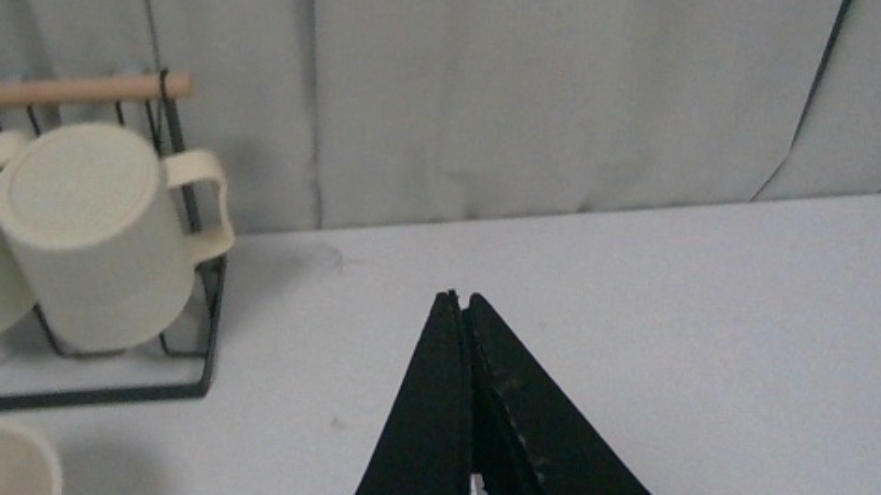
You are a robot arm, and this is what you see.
Where would the cup land, top or bottom, once the image is given a quarter-turn clockwise?
(a) top
(b) bottom
(a)
Suppose a camera move to centre the cup is too small. Which side of centre will the cup still be on, left or right?
(a) right
(b) left
(b)
